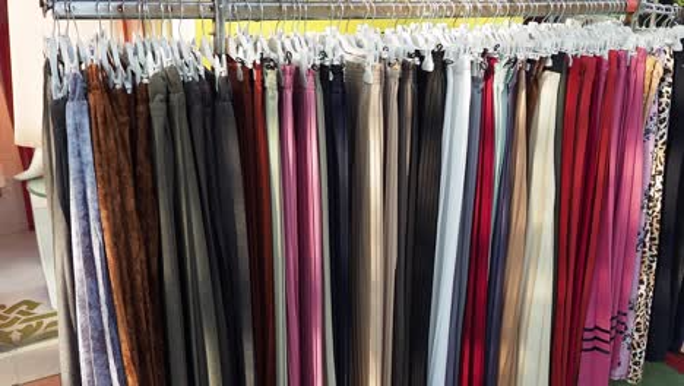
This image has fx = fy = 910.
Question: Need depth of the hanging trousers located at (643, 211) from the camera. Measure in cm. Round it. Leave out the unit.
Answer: 283

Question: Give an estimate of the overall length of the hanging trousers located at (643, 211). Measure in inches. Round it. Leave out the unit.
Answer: 37

